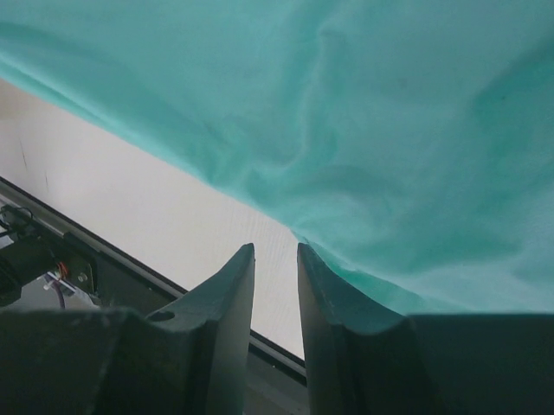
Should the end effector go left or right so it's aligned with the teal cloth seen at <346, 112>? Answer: right
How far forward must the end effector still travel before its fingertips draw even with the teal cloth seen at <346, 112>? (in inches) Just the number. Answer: 4.4
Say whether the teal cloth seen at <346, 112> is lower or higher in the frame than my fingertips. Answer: higher
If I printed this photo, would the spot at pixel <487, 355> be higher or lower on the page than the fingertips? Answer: lower
